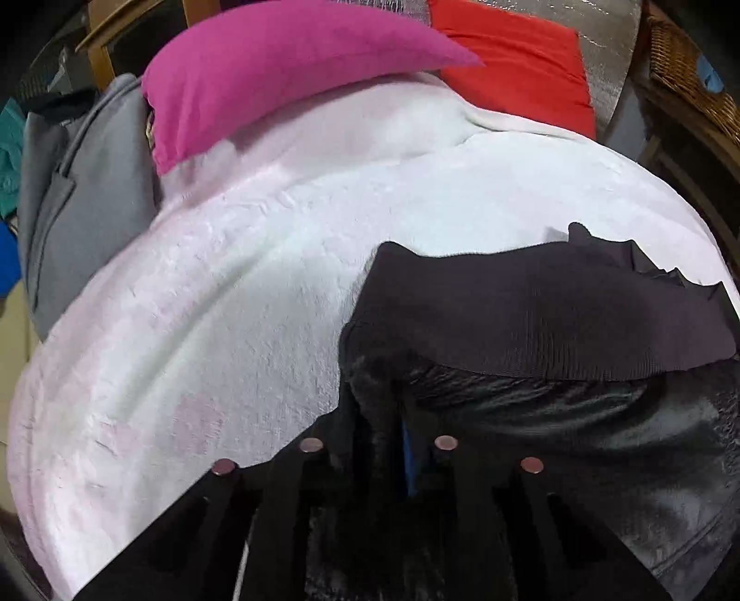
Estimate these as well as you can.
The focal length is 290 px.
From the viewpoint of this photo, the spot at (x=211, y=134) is 0.17 metres away.
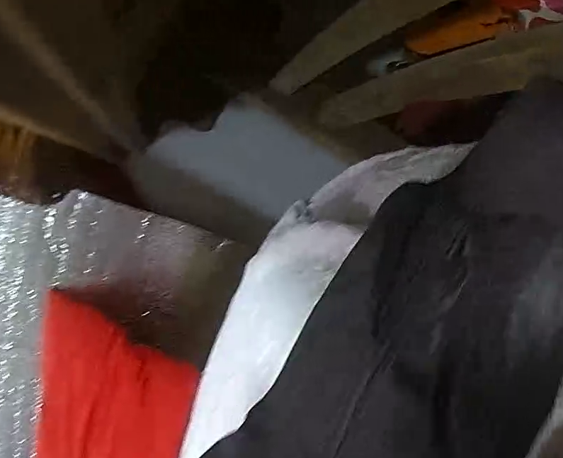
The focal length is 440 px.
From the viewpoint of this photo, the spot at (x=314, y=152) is 0.81 metres away.
